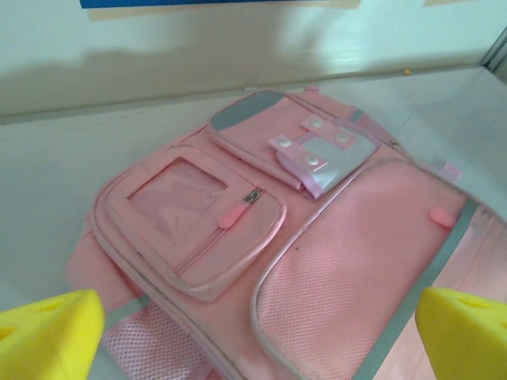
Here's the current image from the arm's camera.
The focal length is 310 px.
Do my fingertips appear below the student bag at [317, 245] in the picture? Yes
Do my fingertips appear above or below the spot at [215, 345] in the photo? Above
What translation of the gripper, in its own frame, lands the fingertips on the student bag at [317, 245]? Right: 1.8 inches, down: 2.8 inches, forward: 5.1 inches
